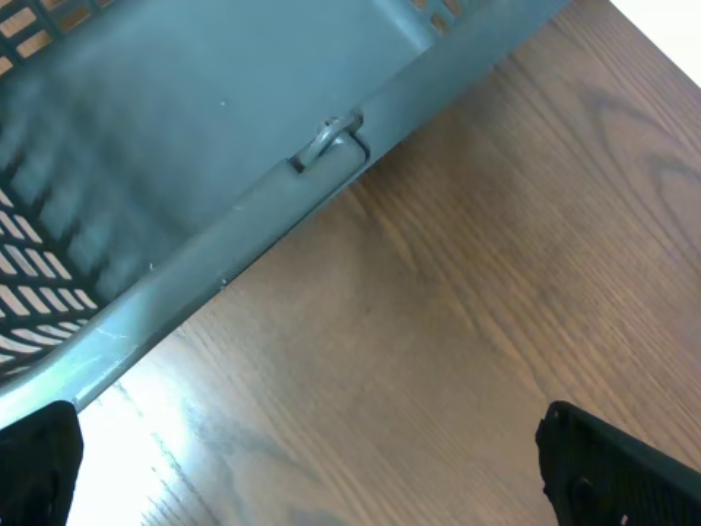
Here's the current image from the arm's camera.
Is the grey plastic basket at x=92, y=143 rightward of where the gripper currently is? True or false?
false
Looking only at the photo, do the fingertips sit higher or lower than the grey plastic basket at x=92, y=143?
In the photo, the fingertips appear lower than the grey plastic basket at x=92, y=143.
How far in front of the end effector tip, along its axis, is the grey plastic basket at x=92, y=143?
32.2 cm more.
